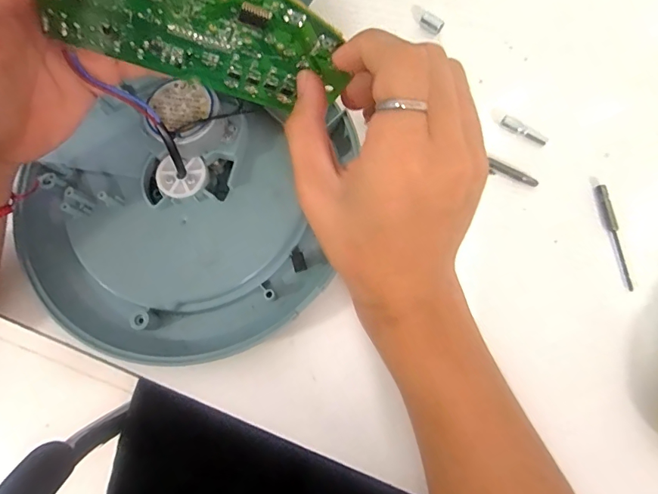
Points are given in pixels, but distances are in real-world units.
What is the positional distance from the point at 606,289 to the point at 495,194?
0.093 m

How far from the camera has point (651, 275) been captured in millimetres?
295

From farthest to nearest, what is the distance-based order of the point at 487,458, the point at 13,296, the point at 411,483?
the point at 13,296 → the point at 411,483 → the point at 487,458

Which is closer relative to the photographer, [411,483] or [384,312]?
[384,312]

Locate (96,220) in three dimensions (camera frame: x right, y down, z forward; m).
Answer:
(-0.160, -0.019, 0.303)

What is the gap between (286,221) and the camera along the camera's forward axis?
298 millimetres

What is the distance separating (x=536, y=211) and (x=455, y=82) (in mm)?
157

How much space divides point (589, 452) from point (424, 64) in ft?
0.822

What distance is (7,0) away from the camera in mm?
166

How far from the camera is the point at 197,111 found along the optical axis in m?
0.276

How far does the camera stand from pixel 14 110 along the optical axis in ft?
0.691

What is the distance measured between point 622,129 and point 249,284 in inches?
11.42

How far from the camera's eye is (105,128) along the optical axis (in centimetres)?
31.3

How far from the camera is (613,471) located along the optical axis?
270 mm

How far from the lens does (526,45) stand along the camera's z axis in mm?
337

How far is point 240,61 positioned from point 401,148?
0.325 feet

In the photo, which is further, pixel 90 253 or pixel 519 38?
pixel 519 38

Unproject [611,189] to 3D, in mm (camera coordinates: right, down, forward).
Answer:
(198, -41, 307)

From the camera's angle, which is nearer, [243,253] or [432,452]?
[432,452]

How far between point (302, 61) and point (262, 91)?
0.113 ft

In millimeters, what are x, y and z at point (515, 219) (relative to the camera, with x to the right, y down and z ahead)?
(132, -20, 311)

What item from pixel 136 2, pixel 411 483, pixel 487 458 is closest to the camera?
pixel 136 2

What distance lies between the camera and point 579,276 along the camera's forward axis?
11.65 inches
